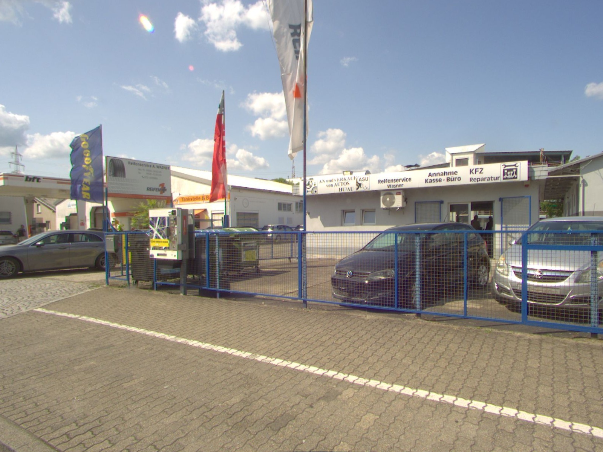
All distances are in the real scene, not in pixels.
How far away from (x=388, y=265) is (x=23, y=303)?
23.3ft

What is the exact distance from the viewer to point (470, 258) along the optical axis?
4.75 m

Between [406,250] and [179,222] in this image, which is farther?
[179,222]

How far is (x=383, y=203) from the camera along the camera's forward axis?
1475 cm

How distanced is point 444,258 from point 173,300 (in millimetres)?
5053

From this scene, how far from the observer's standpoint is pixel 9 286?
9.83 metres

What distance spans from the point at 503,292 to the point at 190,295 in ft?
20.2

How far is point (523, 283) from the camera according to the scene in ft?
17.2

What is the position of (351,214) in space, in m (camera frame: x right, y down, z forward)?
(2.68, -0.61, 19.67)

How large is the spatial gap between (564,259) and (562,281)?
42.4 inches

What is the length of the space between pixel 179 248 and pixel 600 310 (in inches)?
272

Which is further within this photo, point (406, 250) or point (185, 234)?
point (185, 234)

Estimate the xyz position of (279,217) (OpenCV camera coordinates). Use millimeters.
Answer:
(-2100, -796, 35675)

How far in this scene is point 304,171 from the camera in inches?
247

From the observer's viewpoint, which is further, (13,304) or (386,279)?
(13,304)

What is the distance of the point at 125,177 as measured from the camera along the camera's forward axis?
10098 mm

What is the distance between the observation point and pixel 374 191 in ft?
49.0

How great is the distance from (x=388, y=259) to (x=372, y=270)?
30 cm

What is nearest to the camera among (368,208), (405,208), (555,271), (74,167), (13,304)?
(555,271)

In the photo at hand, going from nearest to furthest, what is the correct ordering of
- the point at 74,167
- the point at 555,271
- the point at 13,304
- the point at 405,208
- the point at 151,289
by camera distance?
the point at 555,271
the point at 13,304
the point at 151,289
the point at 405,208
the point at 74,167

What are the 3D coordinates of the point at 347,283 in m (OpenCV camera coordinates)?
(0.75, 0.90, 5.98)

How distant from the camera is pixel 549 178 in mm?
11689

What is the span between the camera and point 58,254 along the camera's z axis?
12.4 m
